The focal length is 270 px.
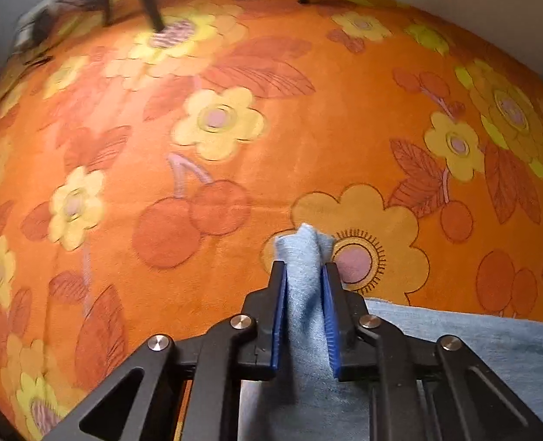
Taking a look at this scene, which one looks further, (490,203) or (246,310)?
(490,203)

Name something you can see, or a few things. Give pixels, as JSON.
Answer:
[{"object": "pants", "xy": [494, 358]}]

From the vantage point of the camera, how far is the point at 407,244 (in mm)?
157

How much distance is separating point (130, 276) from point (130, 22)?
321 millimetres

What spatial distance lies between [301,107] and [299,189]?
69 millimetres

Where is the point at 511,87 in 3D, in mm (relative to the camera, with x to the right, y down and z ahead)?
(319, -178, 215)

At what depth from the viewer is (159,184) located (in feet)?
0.56

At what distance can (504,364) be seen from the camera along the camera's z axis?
86mm

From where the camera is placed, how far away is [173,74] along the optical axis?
20.4 centimetres

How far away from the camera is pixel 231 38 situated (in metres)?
0.22

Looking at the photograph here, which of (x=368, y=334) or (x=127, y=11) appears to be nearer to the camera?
(x=368, y=334)

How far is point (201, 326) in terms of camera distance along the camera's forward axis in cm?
14.5

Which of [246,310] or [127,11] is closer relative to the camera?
[246,310]

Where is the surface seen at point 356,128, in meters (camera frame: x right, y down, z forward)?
(0.063, -0.069, 0.184)

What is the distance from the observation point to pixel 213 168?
174mm

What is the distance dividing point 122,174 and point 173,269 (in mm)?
83

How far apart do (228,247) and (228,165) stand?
5.5 cm

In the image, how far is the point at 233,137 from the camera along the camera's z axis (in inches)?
7.14
